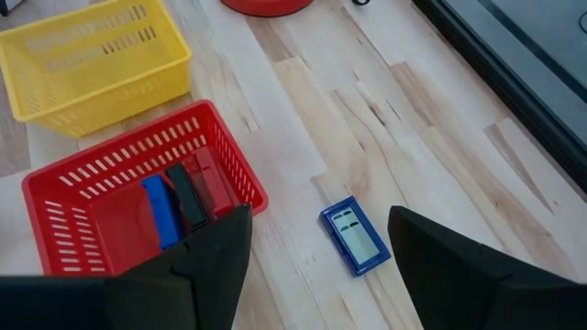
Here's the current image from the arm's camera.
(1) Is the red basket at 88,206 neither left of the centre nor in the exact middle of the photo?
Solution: No.
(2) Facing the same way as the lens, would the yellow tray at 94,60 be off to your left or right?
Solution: Left.
